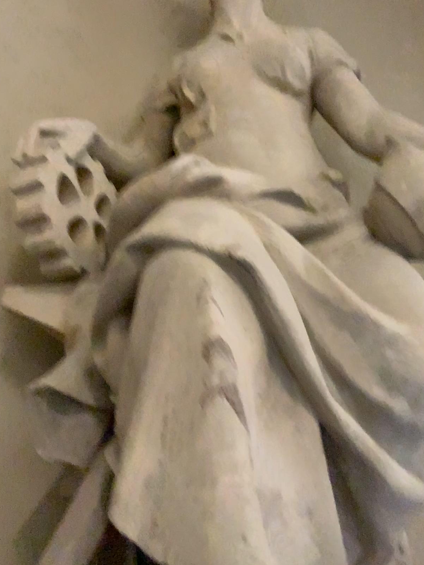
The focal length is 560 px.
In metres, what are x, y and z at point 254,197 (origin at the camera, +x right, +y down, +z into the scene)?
(0.12, -0.25, 1.63)

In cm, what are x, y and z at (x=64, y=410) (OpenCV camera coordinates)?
(-40, 35, 157)

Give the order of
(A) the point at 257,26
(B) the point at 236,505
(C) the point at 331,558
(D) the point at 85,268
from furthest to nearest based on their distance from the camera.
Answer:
1. (A) the point at 257,26
2. (D) the point at 85,268
3. (C) the point at 331,558
4. (B) the point at 236,505

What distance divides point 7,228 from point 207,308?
4.98ft

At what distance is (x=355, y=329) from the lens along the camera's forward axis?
1.32m

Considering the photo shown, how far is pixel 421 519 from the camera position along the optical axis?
88.0 inches

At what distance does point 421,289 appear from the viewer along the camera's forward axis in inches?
54.4

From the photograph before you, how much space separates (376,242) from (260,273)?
0.65m

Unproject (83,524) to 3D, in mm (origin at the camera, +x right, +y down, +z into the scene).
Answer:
(-315, 594, 1421)

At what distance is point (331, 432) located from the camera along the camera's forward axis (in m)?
1.21

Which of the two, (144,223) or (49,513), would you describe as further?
(49,513)

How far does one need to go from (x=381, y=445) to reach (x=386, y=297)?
0.37 metres

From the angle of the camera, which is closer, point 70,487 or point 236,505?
point 236,505

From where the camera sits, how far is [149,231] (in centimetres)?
122

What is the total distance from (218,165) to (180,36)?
1.43 m

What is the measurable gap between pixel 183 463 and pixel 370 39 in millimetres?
2824

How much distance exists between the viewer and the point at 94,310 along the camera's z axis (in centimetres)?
141

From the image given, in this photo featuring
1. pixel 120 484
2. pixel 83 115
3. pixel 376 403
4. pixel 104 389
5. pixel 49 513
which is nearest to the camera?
pixel 120 484

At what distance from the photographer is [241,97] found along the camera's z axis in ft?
6.97

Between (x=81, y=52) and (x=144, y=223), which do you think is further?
(x=81, y=52)

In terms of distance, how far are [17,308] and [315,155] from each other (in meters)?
1.21

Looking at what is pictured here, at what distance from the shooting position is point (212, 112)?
2121 millimetres

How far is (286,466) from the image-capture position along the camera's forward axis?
118 centimetres
